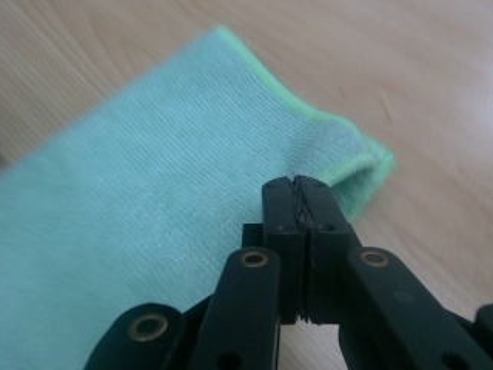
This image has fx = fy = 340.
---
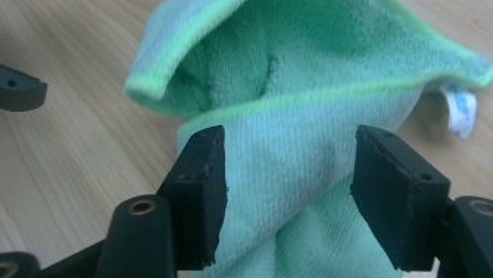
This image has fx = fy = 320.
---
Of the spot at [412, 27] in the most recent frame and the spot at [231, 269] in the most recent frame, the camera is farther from the spot at [412, 27] in the most recent frame.
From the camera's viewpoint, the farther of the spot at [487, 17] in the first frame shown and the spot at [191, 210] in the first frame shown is the spot at [487, 17] in the first frame shown.
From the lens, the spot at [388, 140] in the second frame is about 9cm away.
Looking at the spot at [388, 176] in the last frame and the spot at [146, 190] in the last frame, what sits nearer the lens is the spot at [388, 176] in the last frame.
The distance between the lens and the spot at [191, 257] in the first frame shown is 14cm.
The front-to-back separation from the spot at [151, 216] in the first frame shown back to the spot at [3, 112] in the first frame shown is 3cm.
